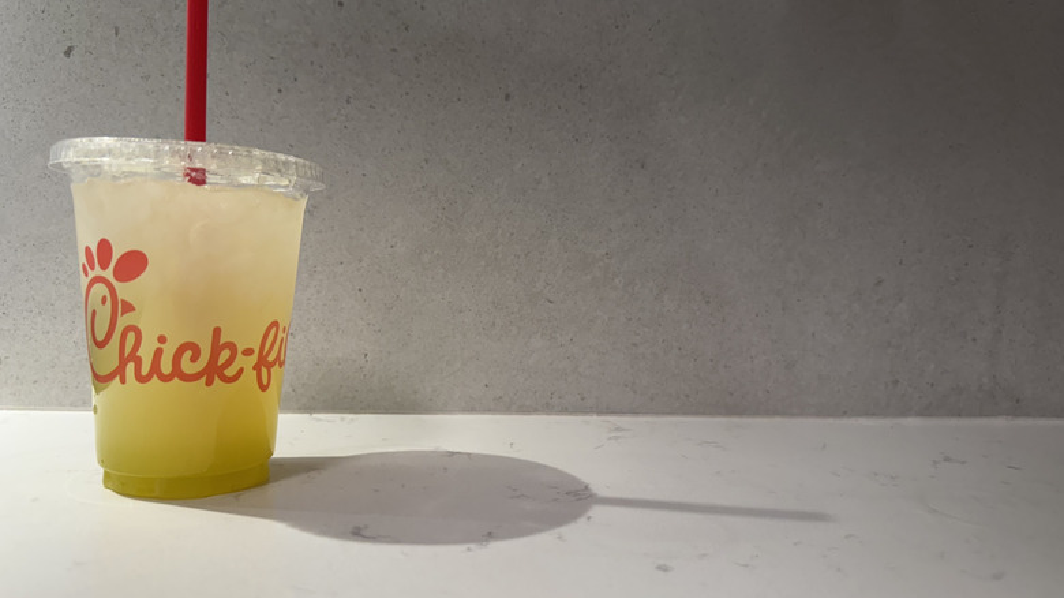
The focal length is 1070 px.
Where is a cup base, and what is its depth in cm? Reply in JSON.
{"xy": [187, 483], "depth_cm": 40.2}
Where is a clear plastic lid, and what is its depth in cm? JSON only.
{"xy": [184, 161], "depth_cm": 38.6}
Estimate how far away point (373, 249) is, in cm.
55.5
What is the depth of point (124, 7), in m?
0.534
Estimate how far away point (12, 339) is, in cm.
54.4
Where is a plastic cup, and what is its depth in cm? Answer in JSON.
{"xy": [186, 305], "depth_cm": 38.9}
